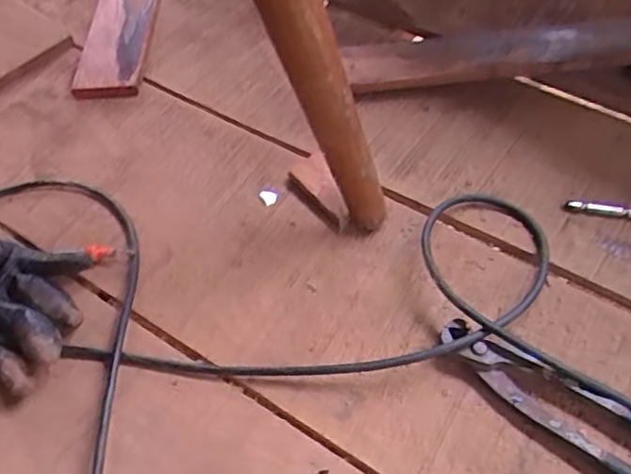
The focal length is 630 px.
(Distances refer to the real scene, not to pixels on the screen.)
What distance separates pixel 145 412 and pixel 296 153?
0.249m

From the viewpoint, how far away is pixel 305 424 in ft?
1.363

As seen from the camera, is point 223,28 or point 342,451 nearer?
point 342,451

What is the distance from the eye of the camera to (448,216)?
49.7 centimetres

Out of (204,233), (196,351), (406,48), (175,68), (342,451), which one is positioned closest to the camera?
(342,451)

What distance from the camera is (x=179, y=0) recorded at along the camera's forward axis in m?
0.727

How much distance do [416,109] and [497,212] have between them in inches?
5.24

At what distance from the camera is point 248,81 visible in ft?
1.998

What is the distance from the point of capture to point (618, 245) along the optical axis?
1.518 feet

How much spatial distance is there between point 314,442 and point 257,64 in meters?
0.377

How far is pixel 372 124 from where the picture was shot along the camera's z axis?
21.71 inches

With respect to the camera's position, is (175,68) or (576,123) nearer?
(576,123)

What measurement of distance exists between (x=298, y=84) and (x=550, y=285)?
0.749ft

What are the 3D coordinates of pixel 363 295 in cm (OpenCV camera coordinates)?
(3.6, 4.3, 47.0)

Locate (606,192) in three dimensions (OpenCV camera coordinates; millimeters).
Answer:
(228, -35, 487)

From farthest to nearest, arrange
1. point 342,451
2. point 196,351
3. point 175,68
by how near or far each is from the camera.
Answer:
point 175,68
point 196,351
point 342,451

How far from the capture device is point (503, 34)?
0.575m

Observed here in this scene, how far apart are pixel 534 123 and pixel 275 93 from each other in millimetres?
233

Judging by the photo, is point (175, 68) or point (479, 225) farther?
point (175, 68)

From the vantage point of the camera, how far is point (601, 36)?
553 mm

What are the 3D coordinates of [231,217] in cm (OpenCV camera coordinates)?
(-7.0, -1.6, 52.4)

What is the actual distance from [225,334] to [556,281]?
24.3 cm

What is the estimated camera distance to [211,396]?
1.425 feet
